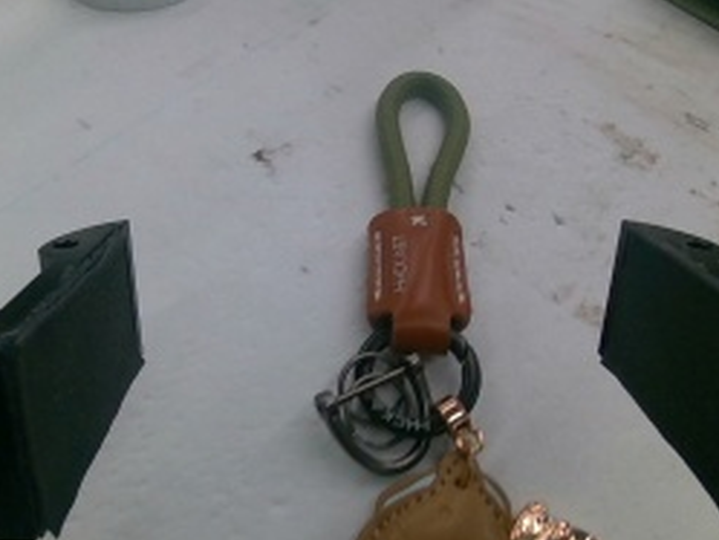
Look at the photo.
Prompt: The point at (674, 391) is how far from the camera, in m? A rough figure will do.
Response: 0.09 m

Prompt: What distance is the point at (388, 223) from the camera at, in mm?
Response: 161 mm

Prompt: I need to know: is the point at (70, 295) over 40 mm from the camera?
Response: Yes

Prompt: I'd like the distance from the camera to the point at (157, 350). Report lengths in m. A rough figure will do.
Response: 0.15 m

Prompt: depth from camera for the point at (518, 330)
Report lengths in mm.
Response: 159 mm

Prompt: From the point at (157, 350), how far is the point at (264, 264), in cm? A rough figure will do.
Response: 4 cm

